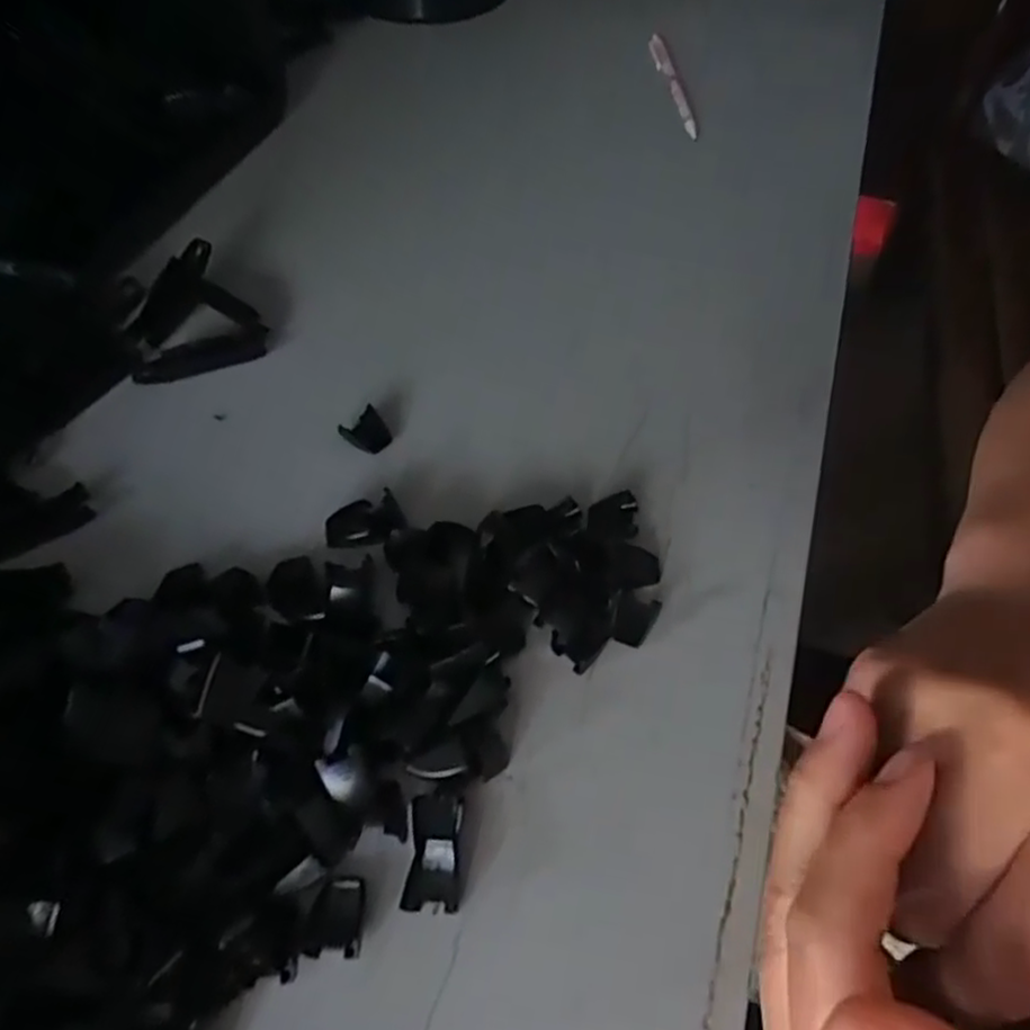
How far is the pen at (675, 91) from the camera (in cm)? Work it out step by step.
Opposite edges: (652, 34), (695, 140)
Physical size parallel to the image plane ~ 8.9 cm
Size in the image = sqrt((695 - 652)**2 + (140 - 34)**2) = 114 px
Focal length ~ 750 px
Distance = focal length * physical size / size in the image = 750 * 8.9 / 114 = 58.6 cm
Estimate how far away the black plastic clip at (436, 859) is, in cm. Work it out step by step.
Opposite edges: (435, 791), (421, 910)
Physical size parallel to the image plane ~ 4.2 cm
Size in the image = sqrt((435 - 421)**2 + (910 - 791)**2) = 120 px
Distance = focal length * physical size / size in the image = 750 * 4.2 / 120 = 26.2 cm
